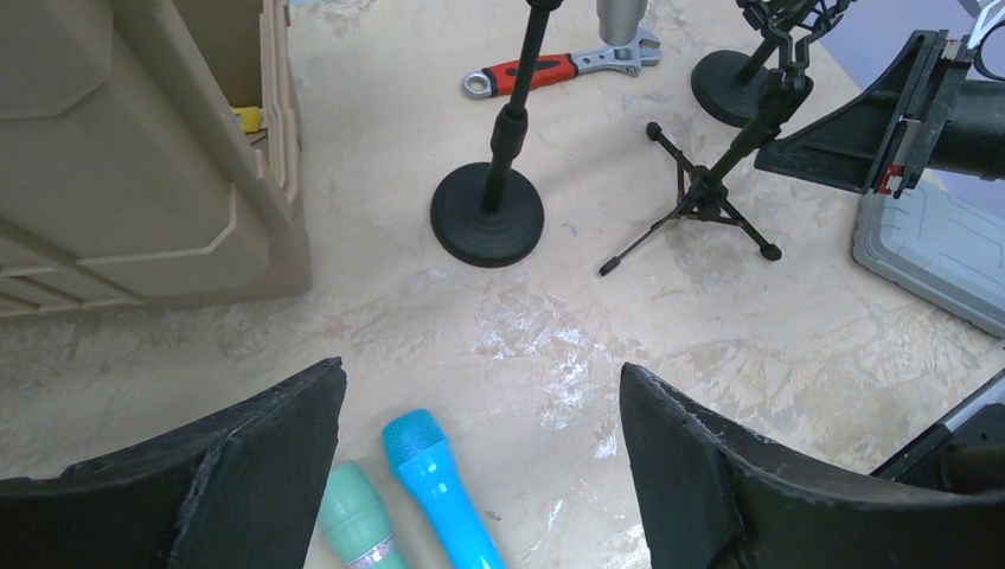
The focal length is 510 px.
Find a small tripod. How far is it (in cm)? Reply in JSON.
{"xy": [703, 202], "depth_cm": 49.6}
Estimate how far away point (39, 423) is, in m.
0.370
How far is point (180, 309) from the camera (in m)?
0.415
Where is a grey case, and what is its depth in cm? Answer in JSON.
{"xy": [929, 242], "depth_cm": 51.9}
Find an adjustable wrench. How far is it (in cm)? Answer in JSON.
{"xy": [490, 82], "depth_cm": 54.5}
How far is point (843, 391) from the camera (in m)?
0.492
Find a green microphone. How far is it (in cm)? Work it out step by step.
Pixel: (353, 520)
Edges: (325, 535), (385, 511)
Apparent span = sqrt((385 - 325)**2 + (535 - 511)**2) = 65 px
Actual span ~ 4.2 cm
Distance = focal length * actual span / apparent span = 510 * 4.2 / 65 = 33.0 cm
